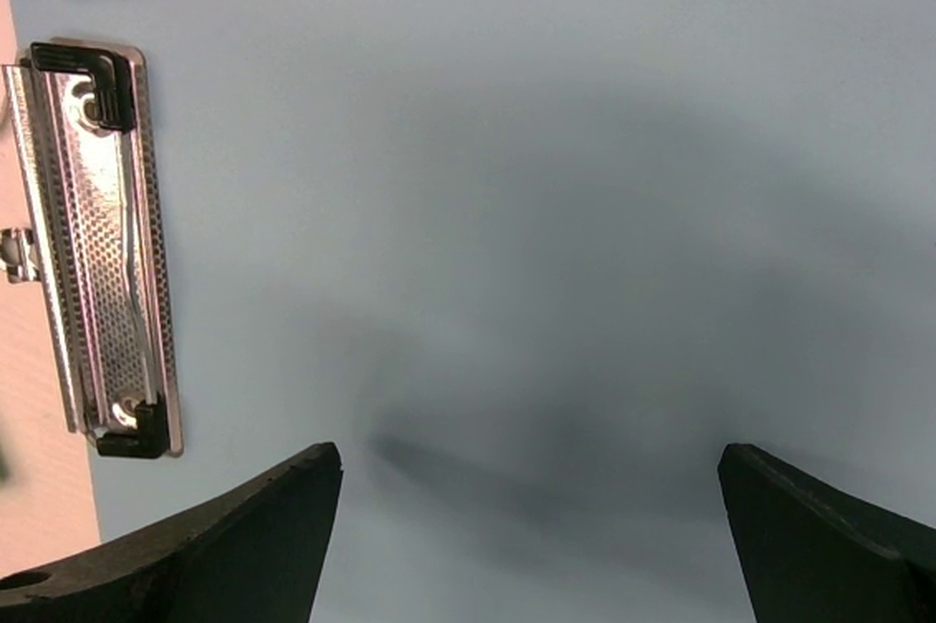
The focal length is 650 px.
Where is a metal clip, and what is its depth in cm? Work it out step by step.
Position in the image: (93, 251)
Edges: (61, 40), (102, 454)
Apparent span = √((102 - 61)² + (454 - 40)²) = 416 px
Physical span ≈ 9.6 cm
Depth = focal length · physical span / apparent span = 650 · 9.6 / 416 = 15.0 cm
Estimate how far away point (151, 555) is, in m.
0.085
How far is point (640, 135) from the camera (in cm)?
13.0
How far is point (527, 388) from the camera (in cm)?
15.3
